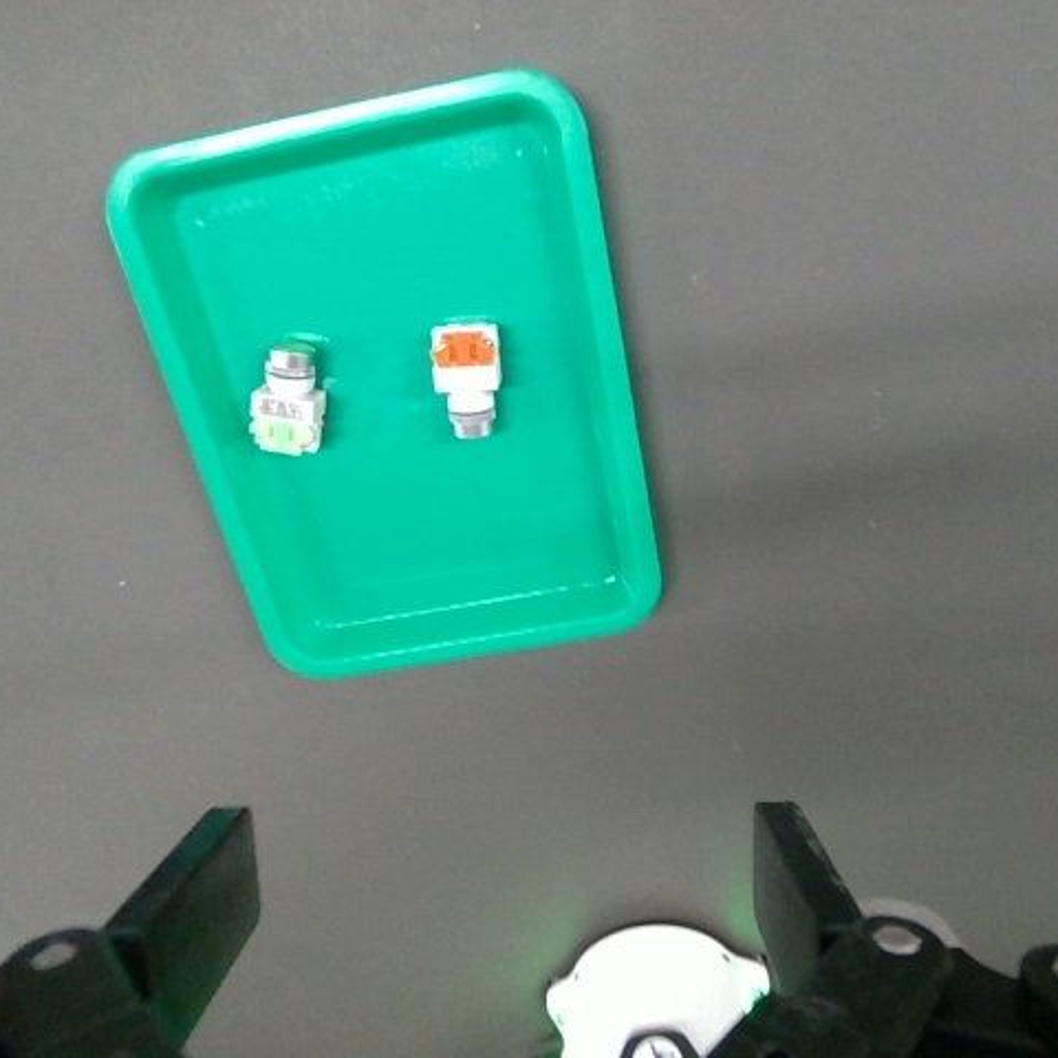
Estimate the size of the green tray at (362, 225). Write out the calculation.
True span ≈ 33.0 cm
Edge pixels: (334, 110), (444, 661)
Span in pixels = √((444 − 334)² + (661 − 110)²) = 562 px
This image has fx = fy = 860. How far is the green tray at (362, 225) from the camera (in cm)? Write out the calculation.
Distance = focal length × true span / span in pixels = 860 × 33.0 / 562 = 50.5 cm
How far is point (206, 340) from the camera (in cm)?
50.4
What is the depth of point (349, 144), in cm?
45.7
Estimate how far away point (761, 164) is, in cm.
46.8
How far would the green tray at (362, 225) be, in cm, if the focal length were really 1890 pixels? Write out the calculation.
Distance = focal length × true span / span in pixels = 1890 × 33.0 / 562 = 111.0 cm
